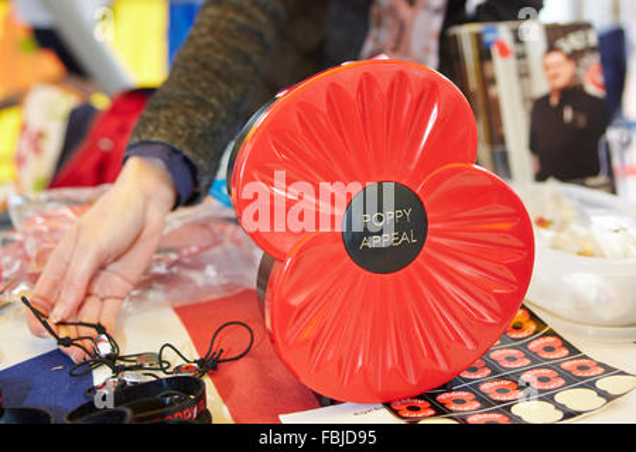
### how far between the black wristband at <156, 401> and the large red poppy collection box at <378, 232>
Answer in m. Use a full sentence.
The actual distance between the black wristband at <156, 401> and the large red poppy collection box at <378, 232> is close to 0.152 m.

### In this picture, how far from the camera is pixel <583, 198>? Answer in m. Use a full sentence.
The depth of pixel <583, 198> is 0.662 m.

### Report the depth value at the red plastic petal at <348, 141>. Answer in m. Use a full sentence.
Along the camera's viewing axis, the red plastic petal at <348, 141> is 0.478 m out.

